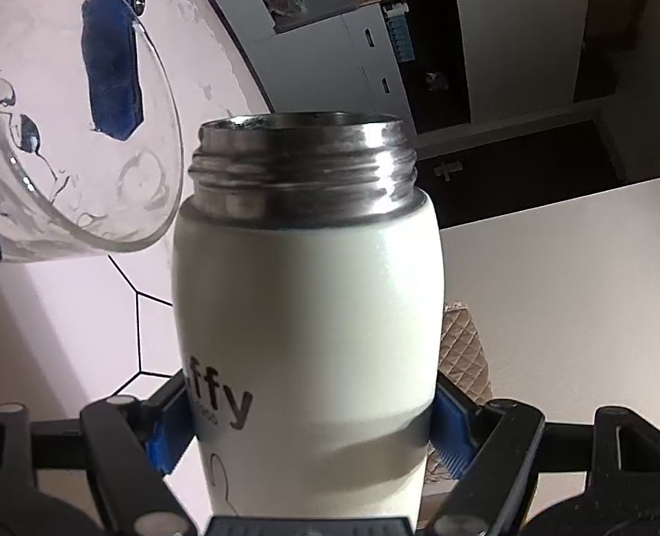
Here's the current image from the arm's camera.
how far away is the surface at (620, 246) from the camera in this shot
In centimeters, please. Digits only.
130.1

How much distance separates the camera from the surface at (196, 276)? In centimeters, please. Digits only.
9.4

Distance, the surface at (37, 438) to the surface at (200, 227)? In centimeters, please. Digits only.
5.4

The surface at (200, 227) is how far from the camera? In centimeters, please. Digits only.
9.2

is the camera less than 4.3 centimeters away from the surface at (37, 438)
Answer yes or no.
no

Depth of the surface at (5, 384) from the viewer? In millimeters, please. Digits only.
164

